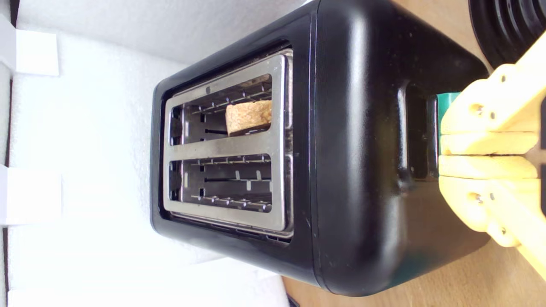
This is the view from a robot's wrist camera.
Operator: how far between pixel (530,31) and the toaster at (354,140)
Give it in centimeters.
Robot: around 29.3 centimeters
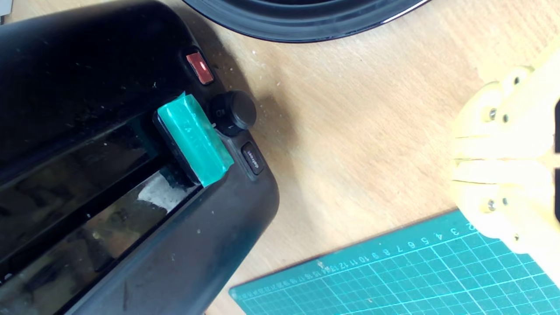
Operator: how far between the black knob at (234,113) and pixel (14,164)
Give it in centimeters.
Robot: around 15.0 centimeters
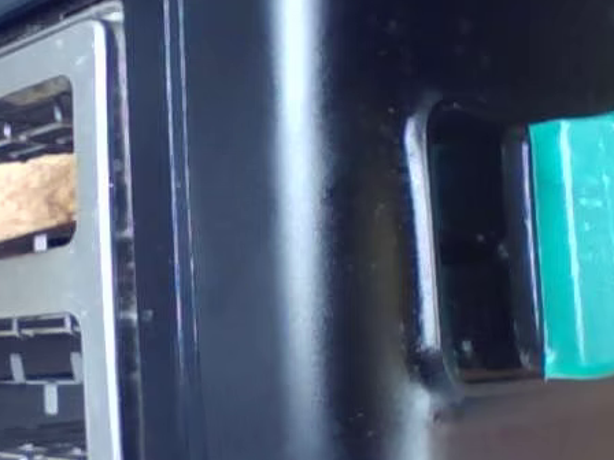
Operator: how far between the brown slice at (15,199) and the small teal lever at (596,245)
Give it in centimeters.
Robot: around 17.3 centimeters
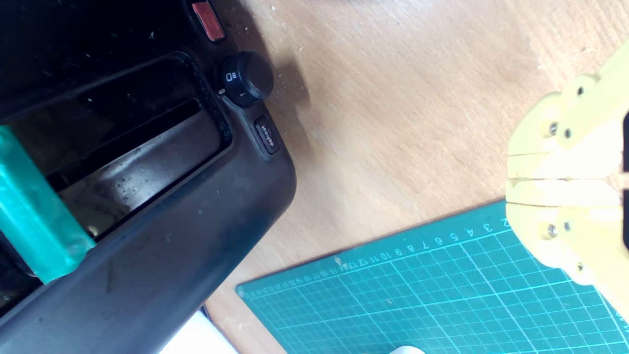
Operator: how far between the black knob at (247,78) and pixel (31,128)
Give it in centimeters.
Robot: around 13.3 centimeters
